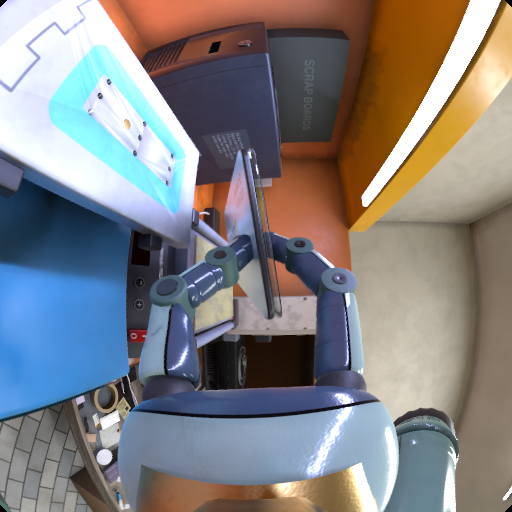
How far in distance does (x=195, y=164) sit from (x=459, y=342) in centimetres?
166.1

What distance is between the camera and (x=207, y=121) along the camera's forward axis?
0.810 ft

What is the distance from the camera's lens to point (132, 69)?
0.221 feet

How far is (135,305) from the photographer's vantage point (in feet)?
0.551

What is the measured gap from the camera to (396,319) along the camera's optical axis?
978 millimetres

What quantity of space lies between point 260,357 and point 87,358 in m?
1.062

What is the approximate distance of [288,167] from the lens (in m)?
0.548

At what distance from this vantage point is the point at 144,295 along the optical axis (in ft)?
0.581

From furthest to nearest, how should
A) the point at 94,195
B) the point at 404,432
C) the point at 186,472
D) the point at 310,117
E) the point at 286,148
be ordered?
the point at 286,148 → the point at 310,117 → the point at 404,432 → the point at 94,195 → the point at 186,472

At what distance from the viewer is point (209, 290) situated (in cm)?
6.9

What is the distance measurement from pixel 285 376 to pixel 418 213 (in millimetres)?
1134

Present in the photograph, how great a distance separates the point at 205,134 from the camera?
0.274m

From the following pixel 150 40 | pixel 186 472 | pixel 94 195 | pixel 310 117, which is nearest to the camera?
pixel 186 472

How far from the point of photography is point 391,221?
107.3cm

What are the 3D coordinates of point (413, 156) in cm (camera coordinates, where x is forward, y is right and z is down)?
(18.8, 18.7, -11.8)

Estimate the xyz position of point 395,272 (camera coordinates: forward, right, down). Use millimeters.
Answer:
(1023, 778, 92)

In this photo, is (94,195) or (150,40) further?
(150,40)

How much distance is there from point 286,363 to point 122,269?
41.91 inches

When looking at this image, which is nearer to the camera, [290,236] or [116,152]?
[116,152]

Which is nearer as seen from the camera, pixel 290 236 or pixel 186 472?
pixel 186 472

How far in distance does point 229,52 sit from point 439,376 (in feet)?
5.532

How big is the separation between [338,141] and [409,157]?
0.319m

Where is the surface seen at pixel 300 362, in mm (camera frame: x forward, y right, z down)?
(1003, 230, 551)
